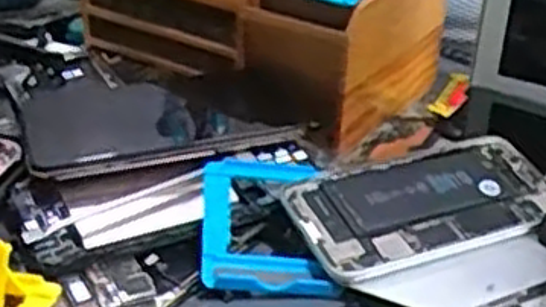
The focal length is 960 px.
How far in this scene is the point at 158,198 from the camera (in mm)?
511

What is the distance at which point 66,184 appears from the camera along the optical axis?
518 mm

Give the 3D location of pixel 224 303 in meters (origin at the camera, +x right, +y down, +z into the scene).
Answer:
(-0.023, 0.072, 0.463)

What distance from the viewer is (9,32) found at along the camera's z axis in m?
0.667

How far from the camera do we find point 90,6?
2.096ft

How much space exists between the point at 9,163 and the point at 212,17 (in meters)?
0.162

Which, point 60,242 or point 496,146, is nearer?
point 60,242

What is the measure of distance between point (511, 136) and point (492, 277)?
208 mm

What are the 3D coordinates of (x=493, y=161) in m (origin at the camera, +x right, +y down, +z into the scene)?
(0.127, 0.005, 0.546)

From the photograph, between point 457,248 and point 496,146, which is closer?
point 457,248

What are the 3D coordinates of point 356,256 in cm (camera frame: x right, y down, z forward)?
(4.1, 5.1, 47.3)

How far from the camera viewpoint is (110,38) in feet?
2.123

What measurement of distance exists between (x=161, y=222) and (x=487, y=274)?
0.167m

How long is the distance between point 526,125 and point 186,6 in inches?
9.59

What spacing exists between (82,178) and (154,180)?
3.8cm

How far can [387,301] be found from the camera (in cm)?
46.0

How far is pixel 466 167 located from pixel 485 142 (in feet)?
0.095

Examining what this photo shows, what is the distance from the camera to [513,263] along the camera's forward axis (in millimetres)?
473

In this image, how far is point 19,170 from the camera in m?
0.513

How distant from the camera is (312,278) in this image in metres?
0.469
